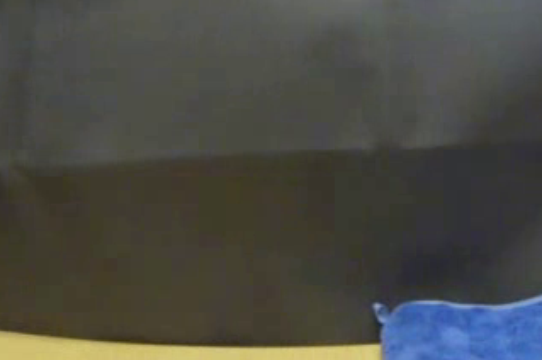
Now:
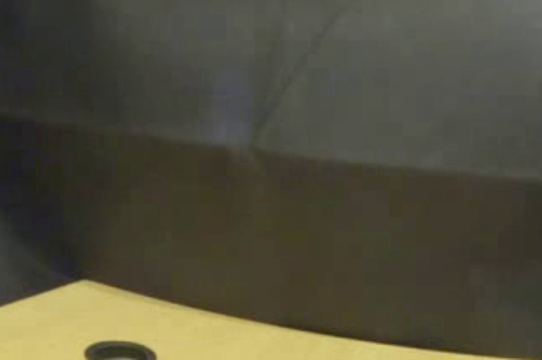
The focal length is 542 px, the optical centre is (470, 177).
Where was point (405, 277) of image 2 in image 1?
[191, 274]
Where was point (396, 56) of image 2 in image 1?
[140, 43]
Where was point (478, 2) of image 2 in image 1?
out of view
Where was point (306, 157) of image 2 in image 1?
[72, 163]
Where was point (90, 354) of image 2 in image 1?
out of view
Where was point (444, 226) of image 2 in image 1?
[215, 214]
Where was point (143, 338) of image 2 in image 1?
out of view
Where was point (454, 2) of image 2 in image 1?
out of view
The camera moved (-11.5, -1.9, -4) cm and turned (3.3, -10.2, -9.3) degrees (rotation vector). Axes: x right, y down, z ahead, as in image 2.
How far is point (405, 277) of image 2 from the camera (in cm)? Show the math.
Match in image 1: (191, 274)
Lens distortion: too large to triangulate
Estimated depth ≈ 47.9 cm
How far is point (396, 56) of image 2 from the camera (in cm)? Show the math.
Match in image 1: (140, 43)
Lens distortion: too large to triangulate
Estimated depth ≈ 46.6 cm
